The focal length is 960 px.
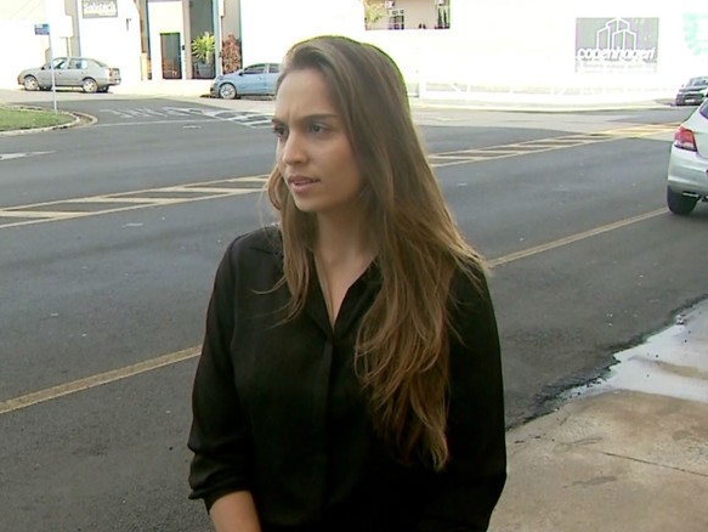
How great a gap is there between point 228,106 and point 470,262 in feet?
110

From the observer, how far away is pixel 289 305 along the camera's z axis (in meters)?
1.95

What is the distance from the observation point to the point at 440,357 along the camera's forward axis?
188 centimetres

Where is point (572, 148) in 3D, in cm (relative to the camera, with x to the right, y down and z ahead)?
(452, -242, 1981)

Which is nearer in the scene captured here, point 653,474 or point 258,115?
point 653,474

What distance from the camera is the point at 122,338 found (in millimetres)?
6635

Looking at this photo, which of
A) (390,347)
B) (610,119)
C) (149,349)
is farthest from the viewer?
(610,119)

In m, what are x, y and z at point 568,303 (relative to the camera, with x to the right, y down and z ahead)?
(1.76, 0.30, 7.85)

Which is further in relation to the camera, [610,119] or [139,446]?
[610,119]

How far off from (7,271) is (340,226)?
7.20m

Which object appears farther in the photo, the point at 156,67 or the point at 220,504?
the point at 156,67

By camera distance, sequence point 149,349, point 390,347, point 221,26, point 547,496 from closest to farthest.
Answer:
point 390,347 < point 547,496 < point 149,349 < point 221,26

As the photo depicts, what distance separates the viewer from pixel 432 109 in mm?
33426

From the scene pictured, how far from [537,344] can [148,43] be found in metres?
46.8

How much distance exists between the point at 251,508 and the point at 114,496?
2.56 m

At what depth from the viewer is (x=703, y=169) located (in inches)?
459

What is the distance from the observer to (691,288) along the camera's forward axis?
8.41m

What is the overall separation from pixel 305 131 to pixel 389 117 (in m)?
0.17

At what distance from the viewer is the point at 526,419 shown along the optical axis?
535 centimetres

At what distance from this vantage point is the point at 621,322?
24.1 ft

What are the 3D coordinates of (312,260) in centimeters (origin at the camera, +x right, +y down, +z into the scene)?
(-9, -1, 200)

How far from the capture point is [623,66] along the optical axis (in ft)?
136

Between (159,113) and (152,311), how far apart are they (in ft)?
80.9
